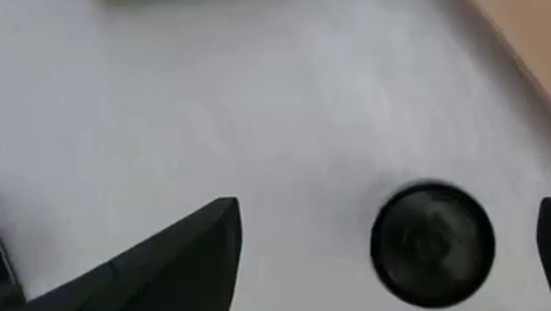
hey, is the dark round disc @ (433, 230) to the right of the gripper right now? True or false?
True.
Looking at the photo, should the gripper move up or down to decrease its distance from the dark round disc @ (433, 230)?
Down.
